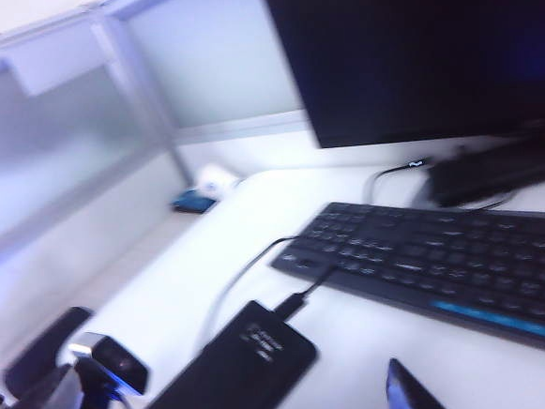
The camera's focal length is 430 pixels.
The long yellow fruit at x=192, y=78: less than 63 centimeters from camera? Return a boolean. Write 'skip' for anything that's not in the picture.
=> skip
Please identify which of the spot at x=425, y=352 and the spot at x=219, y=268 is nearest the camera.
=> spot at x=425, y=352
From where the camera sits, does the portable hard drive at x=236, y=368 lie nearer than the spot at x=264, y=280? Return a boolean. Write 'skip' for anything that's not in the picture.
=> true
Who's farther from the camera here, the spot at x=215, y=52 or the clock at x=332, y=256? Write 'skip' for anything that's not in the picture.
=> skip
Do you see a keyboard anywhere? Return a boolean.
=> true
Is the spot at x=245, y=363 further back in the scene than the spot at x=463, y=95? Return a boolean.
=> false
